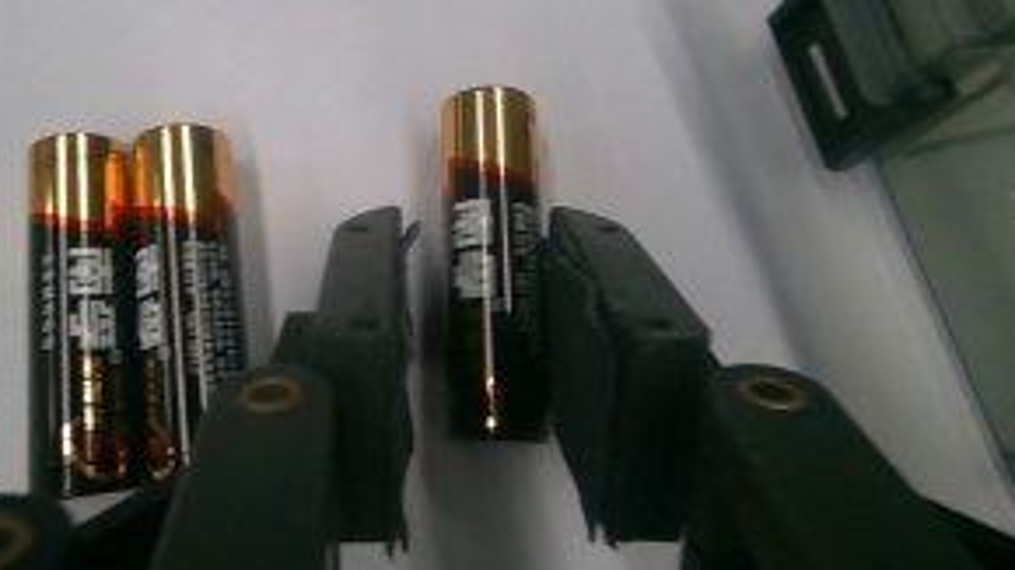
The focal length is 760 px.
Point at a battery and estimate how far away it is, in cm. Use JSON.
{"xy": [488, 113], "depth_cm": 9.3}
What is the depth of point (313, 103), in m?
0.12
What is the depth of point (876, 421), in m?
0.11
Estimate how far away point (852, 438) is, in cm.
6.0
